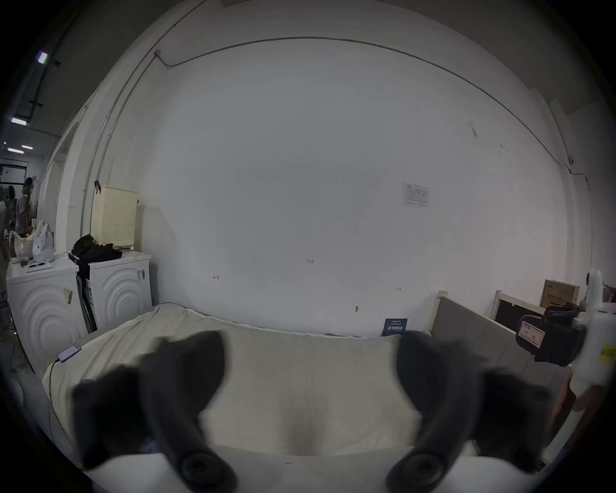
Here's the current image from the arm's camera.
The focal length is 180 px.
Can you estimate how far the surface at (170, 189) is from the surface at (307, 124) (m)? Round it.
1.17 m

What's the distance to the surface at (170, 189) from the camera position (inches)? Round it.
45 in

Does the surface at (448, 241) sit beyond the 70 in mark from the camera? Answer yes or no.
No

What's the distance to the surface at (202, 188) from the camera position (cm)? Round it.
113 cm

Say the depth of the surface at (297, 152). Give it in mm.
1084 mm

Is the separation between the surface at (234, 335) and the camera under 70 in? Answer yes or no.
Yes

